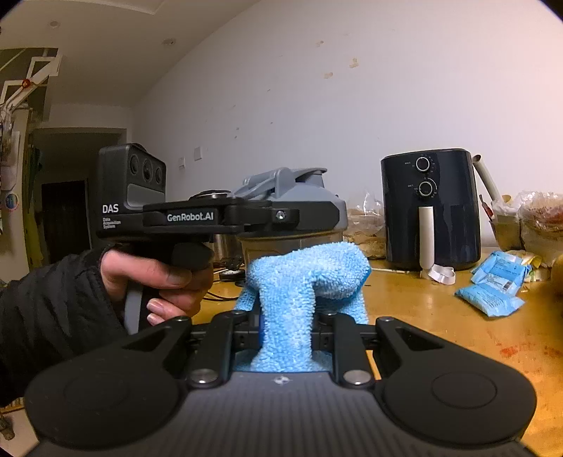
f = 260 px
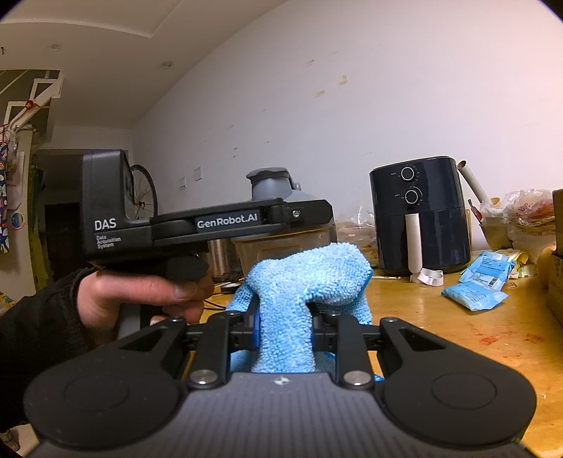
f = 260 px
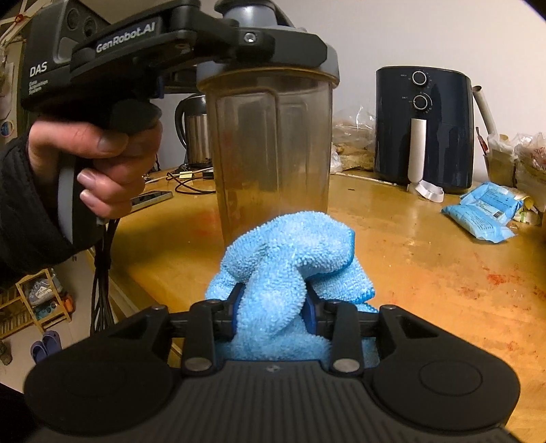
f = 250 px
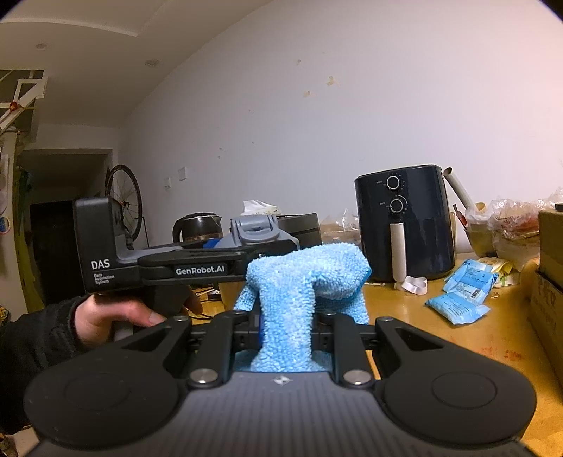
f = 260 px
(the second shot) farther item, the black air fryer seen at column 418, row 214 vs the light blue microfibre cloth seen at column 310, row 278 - the black air fryer
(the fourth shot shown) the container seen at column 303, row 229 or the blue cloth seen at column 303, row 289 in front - the blue cloth
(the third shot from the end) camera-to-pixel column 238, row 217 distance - 0.15m
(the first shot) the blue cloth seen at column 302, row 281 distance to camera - 0.10m
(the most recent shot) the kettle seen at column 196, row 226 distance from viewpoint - 0.93m
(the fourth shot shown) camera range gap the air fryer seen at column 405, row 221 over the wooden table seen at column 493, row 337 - 0.33m
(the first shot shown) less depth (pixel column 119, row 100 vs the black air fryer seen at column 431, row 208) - the black air fryer seen at column 431, row 208
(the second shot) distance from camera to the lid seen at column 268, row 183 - 0.21m
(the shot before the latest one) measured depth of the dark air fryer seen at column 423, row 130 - 0.41m
